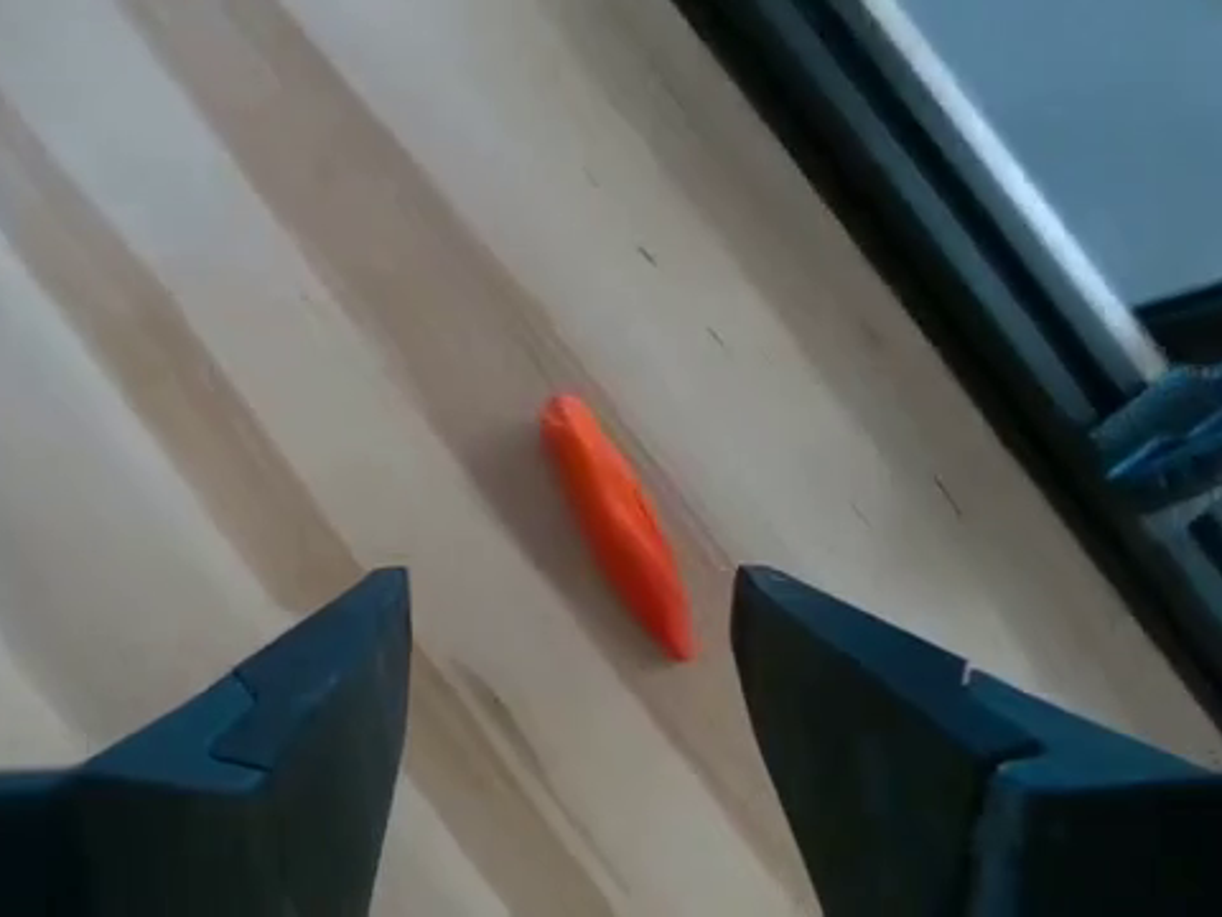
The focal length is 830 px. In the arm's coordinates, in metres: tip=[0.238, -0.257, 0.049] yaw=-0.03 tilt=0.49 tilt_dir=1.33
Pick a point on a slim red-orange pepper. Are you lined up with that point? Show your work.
Slim red-orange pepper: pixel (609, 505)
Where the gripper would land: (532, 587)
Error right in the image ≈ 0.014 m
Error up in the image ≈ 0.015 m
Image right, in the arm's axes = (cos(yaw), sin(yaw)) = (cos(-0.03), sin(-0.03)) = (1.000, -0.030)
Image up, in the arm's axes = (-sin(yaw), cos(yaw)) = (0.030, 1.000)
Move = error right × image right + error up × image up = 0.014 × (1.000, -0.030) + 0.015 × (0.030, 1.000) = (0.014, 0.015) m
Goal = tip + move = (0.238, -0.257) + (0.014, 0.015) = (0.252, -0.242) m
Distance to move = √(0.014² + 0.015²) = 0.021 m
Lined up (within 0.02 m)? 0.021 ≥ 0.02, so no
